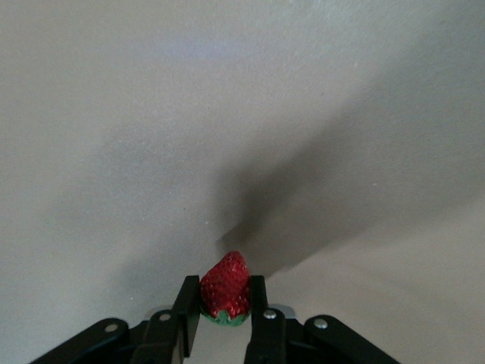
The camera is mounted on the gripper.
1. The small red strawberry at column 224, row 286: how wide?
roughly 0.9 in
